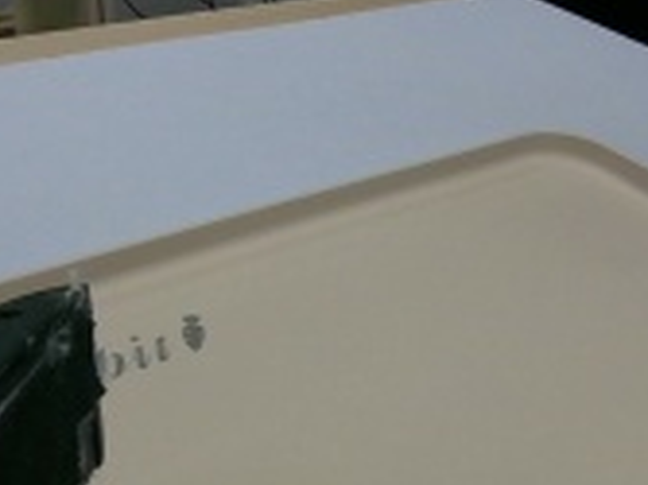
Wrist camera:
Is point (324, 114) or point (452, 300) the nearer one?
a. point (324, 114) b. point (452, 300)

b. point (452, 300)

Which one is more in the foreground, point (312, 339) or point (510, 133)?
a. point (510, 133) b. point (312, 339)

b. point (312, 339)

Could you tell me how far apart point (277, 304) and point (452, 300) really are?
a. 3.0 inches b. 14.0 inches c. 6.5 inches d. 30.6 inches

a. 3.0 inches

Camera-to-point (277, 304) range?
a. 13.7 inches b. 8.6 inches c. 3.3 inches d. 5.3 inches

a. 13.7 inches

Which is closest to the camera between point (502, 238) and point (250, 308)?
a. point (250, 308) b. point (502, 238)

a. point (250, 308)

